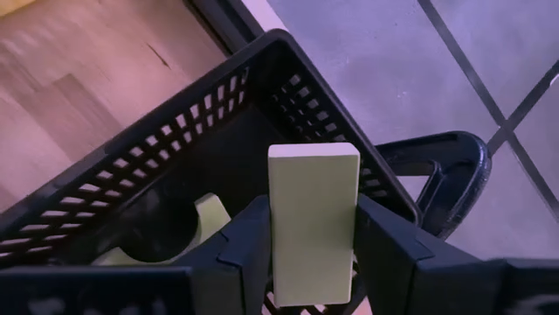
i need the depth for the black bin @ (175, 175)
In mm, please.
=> about 150 millimetres
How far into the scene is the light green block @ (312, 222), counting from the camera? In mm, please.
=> about 96 millimetres
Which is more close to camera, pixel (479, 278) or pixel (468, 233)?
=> pixel (479, 278)
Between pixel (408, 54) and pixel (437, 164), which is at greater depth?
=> pixel (408, 54)
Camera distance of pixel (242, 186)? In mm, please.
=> about 161 millimetres
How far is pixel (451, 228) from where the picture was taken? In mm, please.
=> about 162 millimetres
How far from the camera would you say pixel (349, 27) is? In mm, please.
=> about 1203 millimetres
